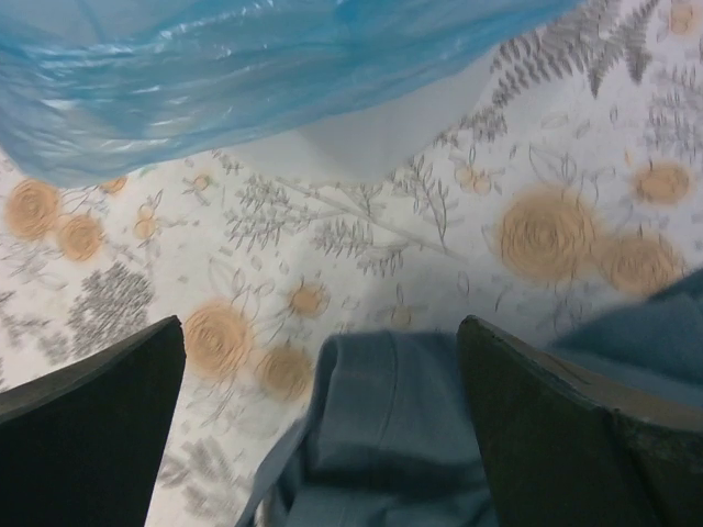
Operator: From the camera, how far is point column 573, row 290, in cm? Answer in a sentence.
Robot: The camera sees point column 573, row 290 at a depth of 22.1 cm.
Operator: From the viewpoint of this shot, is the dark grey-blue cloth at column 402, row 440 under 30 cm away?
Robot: yes
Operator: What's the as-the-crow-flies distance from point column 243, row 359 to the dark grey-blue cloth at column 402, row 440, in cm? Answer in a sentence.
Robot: A straight line from point column 243, row 359 to the dark grey-blue cloth at column 402, row 440 would be 9.3 cm long.
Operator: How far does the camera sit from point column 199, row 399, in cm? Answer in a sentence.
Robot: From where the picture was taken, point column 199, row 399 is about 24.1 cm away.
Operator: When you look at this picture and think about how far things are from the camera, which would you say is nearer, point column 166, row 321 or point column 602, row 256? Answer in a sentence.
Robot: Of point column 166, row 321 and point column 602, row 256, the one in front from the camera's view is point column 166, row 321.
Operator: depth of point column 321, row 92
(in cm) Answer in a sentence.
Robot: The z-distance from the camera to point column 321, row 92 is 24.6 cm.
